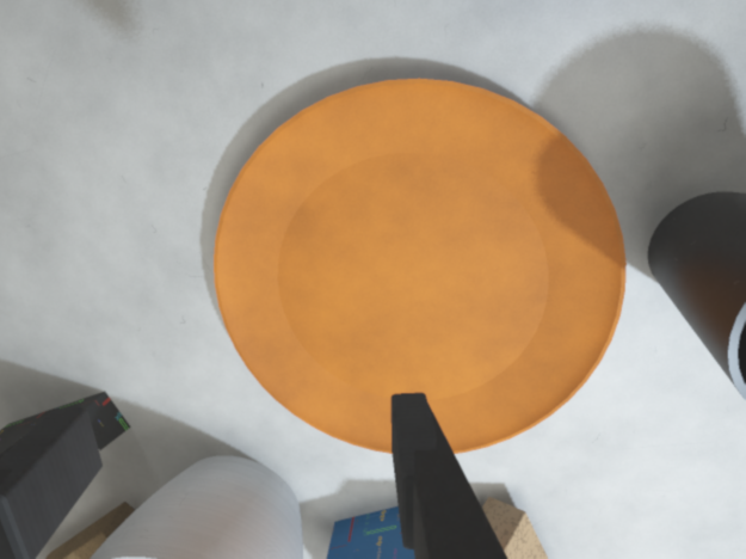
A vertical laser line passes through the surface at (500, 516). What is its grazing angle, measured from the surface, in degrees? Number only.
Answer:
0
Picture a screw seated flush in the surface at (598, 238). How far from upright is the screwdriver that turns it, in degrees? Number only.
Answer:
22
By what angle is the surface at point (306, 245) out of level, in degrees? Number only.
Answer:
0
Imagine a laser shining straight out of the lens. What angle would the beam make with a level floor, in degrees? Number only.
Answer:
66
